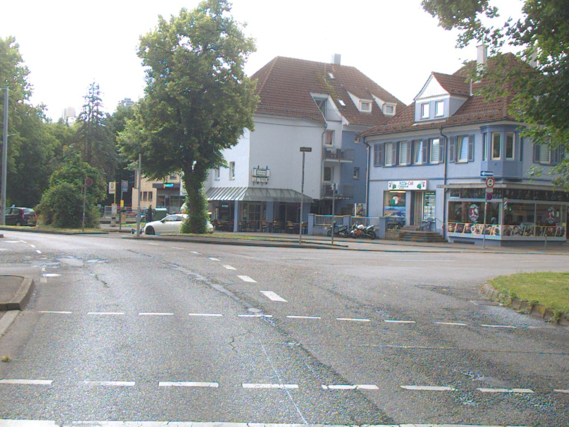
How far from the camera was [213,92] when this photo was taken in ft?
120

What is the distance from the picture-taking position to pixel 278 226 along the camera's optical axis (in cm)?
5821

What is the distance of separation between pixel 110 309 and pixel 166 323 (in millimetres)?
1503

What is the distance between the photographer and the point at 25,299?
34.1ft

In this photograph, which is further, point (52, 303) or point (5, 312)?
point (52, 303)

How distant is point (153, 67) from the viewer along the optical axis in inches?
1367

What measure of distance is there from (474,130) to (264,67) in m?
23.5

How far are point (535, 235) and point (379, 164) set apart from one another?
13.0 meters

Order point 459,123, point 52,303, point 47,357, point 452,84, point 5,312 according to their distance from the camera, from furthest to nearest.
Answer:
1. point 452,84
2. point 459,123
3. point 52,303
4. point 5,312
5. point 47,357

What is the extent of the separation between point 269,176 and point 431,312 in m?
45.9

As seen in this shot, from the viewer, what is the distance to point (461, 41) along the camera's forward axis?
1880cm

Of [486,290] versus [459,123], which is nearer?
[486,290]

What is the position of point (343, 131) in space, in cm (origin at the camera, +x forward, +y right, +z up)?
(6109, 486, 653)

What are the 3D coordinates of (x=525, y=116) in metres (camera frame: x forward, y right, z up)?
(15.33, 4.97, 1.91)

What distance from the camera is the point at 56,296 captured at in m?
11.8

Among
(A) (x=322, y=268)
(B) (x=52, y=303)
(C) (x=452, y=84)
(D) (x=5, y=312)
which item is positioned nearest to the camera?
(D) (x=5, y=312)

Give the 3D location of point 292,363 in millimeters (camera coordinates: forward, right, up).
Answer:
(7259, 72, -1413)

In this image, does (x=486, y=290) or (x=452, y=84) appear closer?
(x=486, y=290)

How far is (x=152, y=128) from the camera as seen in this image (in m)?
34.8

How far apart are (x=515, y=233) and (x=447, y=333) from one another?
3702 centimetres

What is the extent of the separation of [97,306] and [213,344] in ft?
11.4

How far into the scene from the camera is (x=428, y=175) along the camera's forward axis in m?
49.8

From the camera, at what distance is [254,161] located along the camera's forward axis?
56.6 meters
